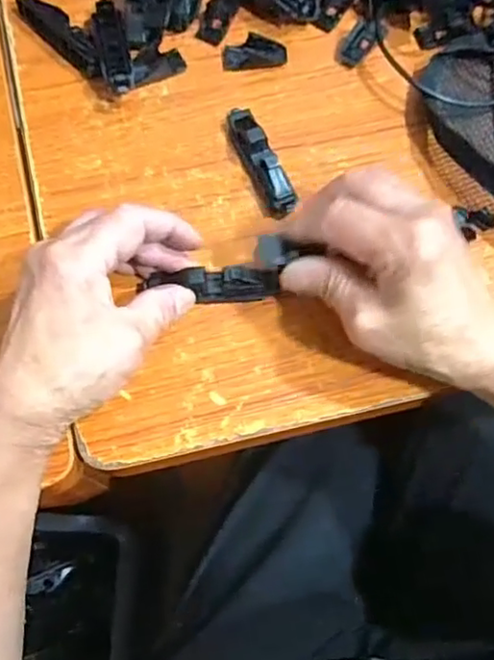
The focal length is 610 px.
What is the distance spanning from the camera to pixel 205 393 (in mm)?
349

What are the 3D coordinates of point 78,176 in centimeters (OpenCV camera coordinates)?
(-10.8, -9.6, 40.2)

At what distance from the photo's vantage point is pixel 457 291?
299mm

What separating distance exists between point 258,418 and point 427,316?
110mm

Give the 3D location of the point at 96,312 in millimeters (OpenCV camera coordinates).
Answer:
(-75, -8, 306)

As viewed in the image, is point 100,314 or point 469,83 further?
point 469,83

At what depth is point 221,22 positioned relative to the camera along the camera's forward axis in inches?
17.73

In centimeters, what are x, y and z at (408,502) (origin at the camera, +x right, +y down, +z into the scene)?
(13.1, 14.0, 48.5)

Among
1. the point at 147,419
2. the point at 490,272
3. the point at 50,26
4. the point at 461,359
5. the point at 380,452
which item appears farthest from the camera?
the point at 380,452

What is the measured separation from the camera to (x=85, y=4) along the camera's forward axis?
0.453m

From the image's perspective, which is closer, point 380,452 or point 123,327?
point 123,327

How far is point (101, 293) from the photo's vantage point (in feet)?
1.009

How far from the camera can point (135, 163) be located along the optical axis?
1.337 ft

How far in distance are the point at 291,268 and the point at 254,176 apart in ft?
0.303

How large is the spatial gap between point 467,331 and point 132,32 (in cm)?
29.8

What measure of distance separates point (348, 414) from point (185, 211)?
0.162 m

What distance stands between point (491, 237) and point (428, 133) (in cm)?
8.3

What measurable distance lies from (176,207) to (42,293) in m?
0.126

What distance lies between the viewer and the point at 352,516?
45.2cm

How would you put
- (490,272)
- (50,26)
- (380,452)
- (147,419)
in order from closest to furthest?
(147,419)
(490,272)
(50,26)
(380,452)

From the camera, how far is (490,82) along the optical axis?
1.439ft

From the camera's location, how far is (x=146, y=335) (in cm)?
32.2
